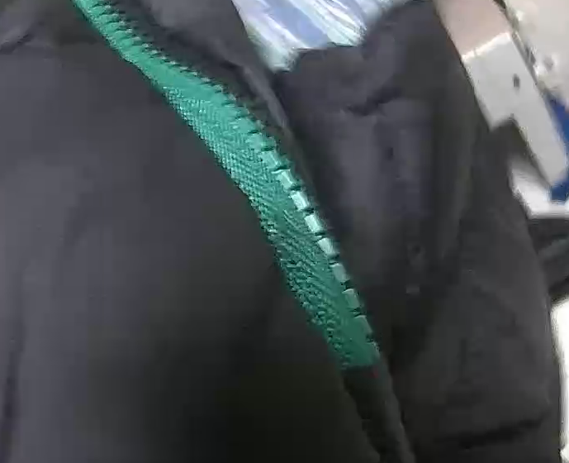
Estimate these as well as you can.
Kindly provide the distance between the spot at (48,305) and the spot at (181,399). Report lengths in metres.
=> 0.025 metres
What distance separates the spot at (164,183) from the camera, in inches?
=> 3.3 inches
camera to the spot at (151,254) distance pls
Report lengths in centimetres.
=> 7.8 centimetres
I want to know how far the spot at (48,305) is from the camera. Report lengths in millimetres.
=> 72 millimetres
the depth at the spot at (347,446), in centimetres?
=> 7.7 centimetres
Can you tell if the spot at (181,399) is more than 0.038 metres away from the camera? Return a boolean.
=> true
